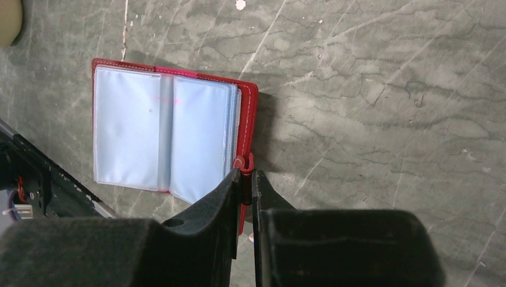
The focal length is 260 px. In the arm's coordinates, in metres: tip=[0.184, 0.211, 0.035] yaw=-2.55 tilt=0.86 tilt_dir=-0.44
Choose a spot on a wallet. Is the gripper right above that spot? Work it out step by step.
Wallet: at (174, 115)
Where the gripper would land: (270, 164)
Gap right in the image ≈ -0.065 m
Gap up in the image ≈ 0.032 m
Image right, in the arm's axes = (cos(yaw), sin(yaw)) = (cos(-2.55), sin(-2.55)) = (-0.830, -0.558)
Image up, in the arm's axes = (-sin(yaw), cos(yaw)) = (0.558, -0.830)
Move = gap right × image right + gap up × image up = -0.065 × (-0.830, -0.558) + 0.032 × (0.558, -0.830) = (0.072, 0.010) m
Target = tip + move = (0.184, 0.211) + (0.072, 0.010) = (0.256, 0.221) m
Length of the move = √(0.072² + 0.010²) = 0.073 m
Lined up (within 0.02 m)? 0.073 ≥ 0.02, so no
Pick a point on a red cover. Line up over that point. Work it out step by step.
Red cover: at (243, 162)
Where the gripper would land: (270, 164)
Gap right in the image ≈ -0.011 m
Gap up in the image ≈ 0.003 m
Image right, in the arm's axes = (cos(yaw), sin(yaw)) = (cos(-2.55), sin(-2.55)) = (-0.830, -0.558)
Image up, in the arm's axes = (-sin(yaw), cos(yaw)) = (0.558, -0.830)
Move = gap right × image right + gap up × image up = -0.011 × (-0.830, -0.558) + 0.003 × (0.558, -0.830) = (0.011, 0.004) m
Target = tip + move = (0.184, 0.211) + (0.011, 0.004) = (0.195, 0.215) m
Length of the move = √(0.011² + 0.004²) = 0.012 m
Already lined up (within 0.02 m)? 0.012 < 0.02, so yes
